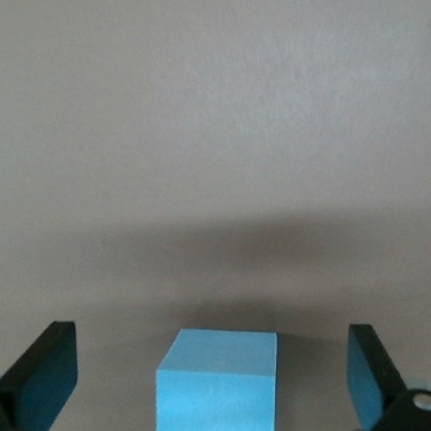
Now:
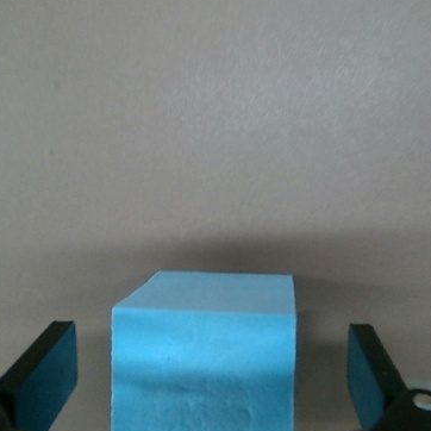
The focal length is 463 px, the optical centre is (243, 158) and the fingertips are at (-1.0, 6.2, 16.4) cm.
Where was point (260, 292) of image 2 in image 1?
[252, 351]
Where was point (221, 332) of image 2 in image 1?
[227, 386]
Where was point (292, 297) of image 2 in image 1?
[275, 355]
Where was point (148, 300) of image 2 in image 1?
[178, 362]
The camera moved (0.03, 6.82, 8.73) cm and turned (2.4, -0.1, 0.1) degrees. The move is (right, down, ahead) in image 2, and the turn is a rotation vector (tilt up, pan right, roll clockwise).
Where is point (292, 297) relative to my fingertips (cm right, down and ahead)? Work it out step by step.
Match in image 1: (275, 355)
Lens distortion: small
With the camera's turn undone = (275, 355) rotated by (-2.4, 0.1, -0.1) degrees = (277, 378)
Shift in y = 378 − 297 = 81 px
Pixels from centre = 378 − 158 = 220 px
Depth = (focal length × move down − pixels from centre × move ahead) ÷ shift = (463 × 6.82 − 220 × 8.73) ÷ 81 = (3157.66 − 1920.6) ÷ 81 = 1237.06 ÷ 81 = 15.3 cm
Right of the camera = (x − centre x) × depth ÷ focal length = (292 − 243) × 15.3 ÷ 463 = 1.6 cm
Down from the camera = (y − centre y) × depth ÷ focal length = (297 − 158) × 15.3 ÷ 463 = 4.6 cm
From the fingertips = (right, down, depth) − fingertips = (1.6, 4.6, 15.3) − (-1.0, 6.2, 16.4) = (2.6, -1.6, -1.1) cm
Would the fingertips close on that exact spot? maybe
